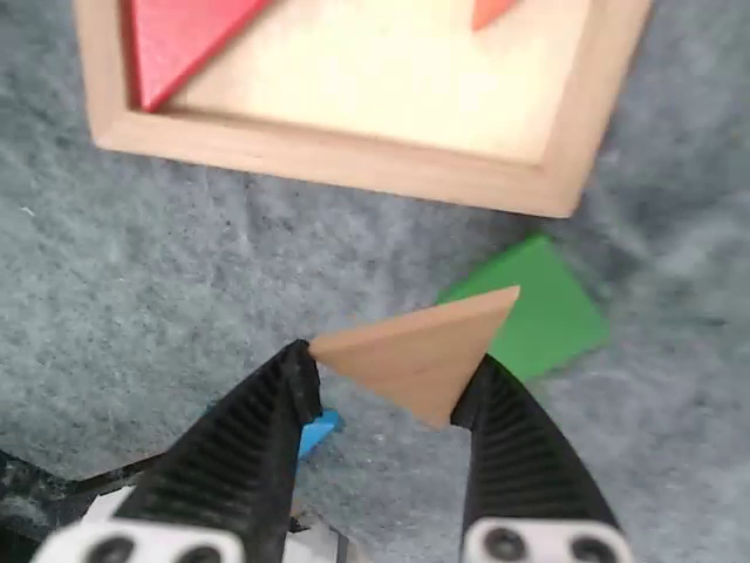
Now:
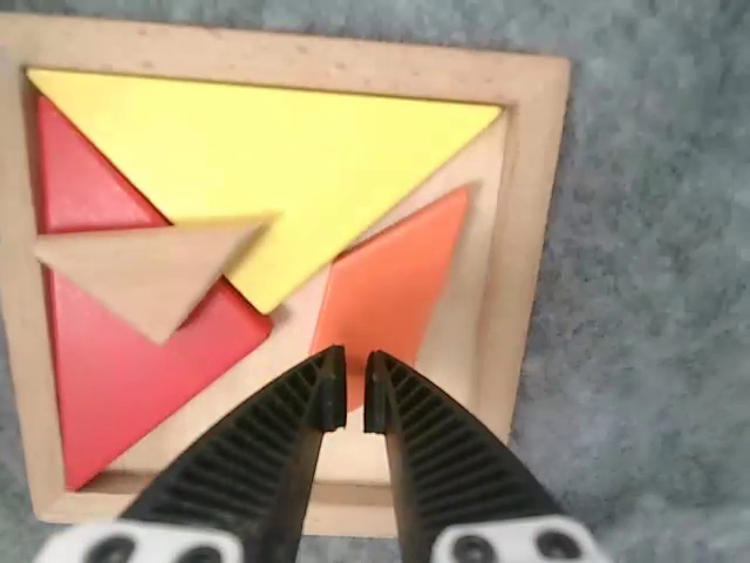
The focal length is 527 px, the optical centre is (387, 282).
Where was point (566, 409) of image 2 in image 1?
[677, 83]
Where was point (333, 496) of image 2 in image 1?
[408, 153]
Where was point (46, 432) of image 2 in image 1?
[108, 34]
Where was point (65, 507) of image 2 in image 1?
[125, 129]
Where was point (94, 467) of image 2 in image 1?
[158, 86]
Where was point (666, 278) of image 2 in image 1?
out of view
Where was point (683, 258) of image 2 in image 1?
out of view
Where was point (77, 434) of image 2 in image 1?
[142, 42]
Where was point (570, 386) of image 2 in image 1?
[687, 52]
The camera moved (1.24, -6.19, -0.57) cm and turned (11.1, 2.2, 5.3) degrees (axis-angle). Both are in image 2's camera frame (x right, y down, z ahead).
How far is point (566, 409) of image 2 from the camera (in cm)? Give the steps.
Match in image 1: (677, 83)
Lens distortion: small
Corrected for the turn = (677, 83) rotated by (-11.1, -2.2, -5.3) degrees = (623, 173)
Parallax in y = 173 - 409 = -236 px
Pixels from centre = 173 - 282 = -109 px
Depth = (focal length * move down - pixels from centre * move ahead) / parallax = (527 * (-6.19) - (-109) * (-0.57)) / (-236) = (-3262.13 - 62.13) / (-236) = -3324.26 / (-236) = 14.1 cm
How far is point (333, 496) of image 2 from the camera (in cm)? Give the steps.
Match in image 1: (408, 153)
Lens distortion: small
Corrected for the turn = (408, 153) rotated by (-11.1, -2.2, -5.3) degrees = (380, 257)
Parallax in y = 257 - 496 = -239 px
Pixels from centre = 257 - 282 = -25 px
Depth = (focal length * move down - pixels from centre * move ahead) / parallax = (527 * (-6.19) - (-25) * (-0.57)) / (-239) = (-3262.13 - 14.25) / (-239) = -3276.38 / (-239) = 13.7 cm
